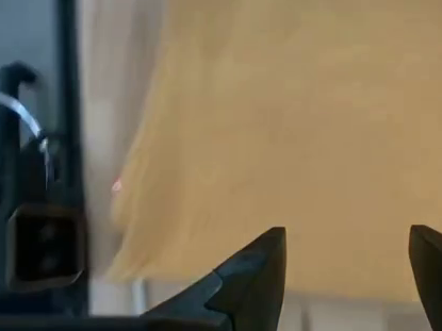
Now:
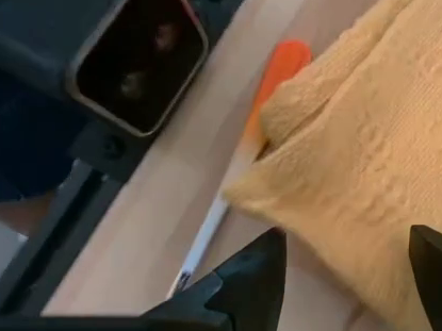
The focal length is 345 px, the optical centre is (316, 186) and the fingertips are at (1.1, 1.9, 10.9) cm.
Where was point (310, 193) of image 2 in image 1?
[155, 252]
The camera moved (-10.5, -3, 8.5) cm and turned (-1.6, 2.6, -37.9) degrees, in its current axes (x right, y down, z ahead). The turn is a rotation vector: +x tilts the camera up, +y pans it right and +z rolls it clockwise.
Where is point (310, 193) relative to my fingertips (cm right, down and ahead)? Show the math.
Match in image 1: (155, 252)
Lens distortion: small
Corrected for the turn = (155, 252) rotated by (1.6, -2.6, 37.9) degrees = (133, 124)
Shift in x = 133 − 310 = -177 px
Pixels from centre = 133 − 316 = -183 px
Depth = (focal length × move right − pixels from centre × move ahead) ÷ shift = (345 × (-10.5) − (-183) × 8.5) ÷ (-177) = (-3622.5 − (-1555.5)) ÷ (-177) = -2067 ÷ (-177) = 11.7 cm
Right of the camera = (x − centre x) × depth ÷ focal length = (310 − 316) × 11.7 ÷ 345 = -0.2 cm
Down from the camera = (y − centre y) × depth ÷ focal length = (193 − 186) × 11.7 ÷ 345 = 0.2 cm
Offset = (right, down, depth) − fingertips = (-0.2, 0.2, 11.7) − (1.1, 1.9, 10.9) = (-1.3, -1.7, 0.8) cm
Is that point where the fingertips would close? maybe
